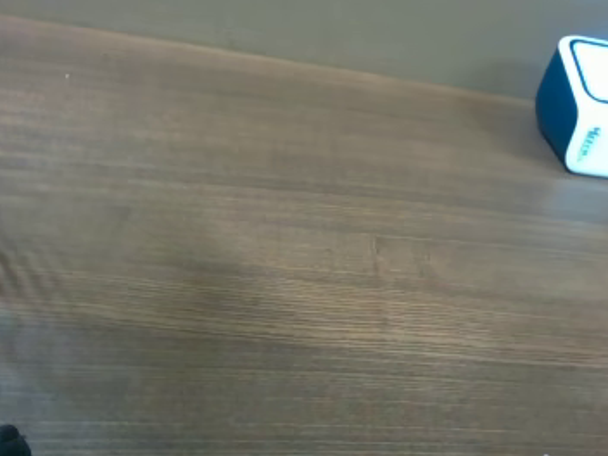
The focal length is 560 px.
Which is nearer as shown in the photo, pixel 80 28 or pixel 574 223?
pixel 574 223

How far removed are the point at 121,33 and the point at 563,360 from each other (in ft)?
1.664

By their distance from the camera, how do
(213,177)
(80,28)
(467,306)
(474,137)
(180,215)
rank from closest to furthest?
(467,306)
(180,215)
(213,177)
(474,137)
(80,28)

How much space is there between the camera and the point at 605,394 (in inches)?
12.02

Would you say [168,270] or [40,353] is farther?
[168,270]

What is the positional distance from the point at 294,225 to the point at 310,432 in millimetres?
157

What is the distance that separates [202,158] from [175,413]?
22.1 centimetres

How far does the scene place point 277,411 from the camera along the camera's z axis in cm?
27.1

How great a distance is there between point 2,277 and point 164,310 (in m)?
0.089

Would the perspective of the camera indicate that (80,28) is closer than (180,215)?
No

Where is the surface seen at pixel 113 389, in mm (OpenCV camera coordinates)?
(-90, 77, 270)

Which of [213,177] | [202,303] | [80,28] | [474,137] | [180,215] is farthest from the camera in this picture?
[80,28]

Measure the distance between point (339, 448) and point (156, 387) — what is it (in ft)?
0.305

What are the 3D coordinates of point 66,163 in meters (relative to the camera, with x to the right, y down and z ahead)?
(-0.164, -0.044, 0.405)

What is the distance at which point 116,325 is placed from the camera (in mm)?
300

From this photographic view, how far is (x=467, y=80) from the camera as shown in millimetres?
615

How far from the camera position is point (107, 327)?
298mm

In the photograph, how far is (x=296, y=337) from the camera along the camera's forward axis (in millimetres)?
309

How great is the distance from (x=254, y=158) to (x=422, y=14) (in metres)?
0.261

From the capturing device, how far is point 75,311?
304mm

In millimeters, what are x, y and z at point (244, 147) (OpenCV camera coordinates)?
(-46, -63, 454)

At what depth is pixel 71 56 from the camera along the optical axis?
532 mm

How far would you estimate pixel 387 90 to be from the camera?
580 millimetres
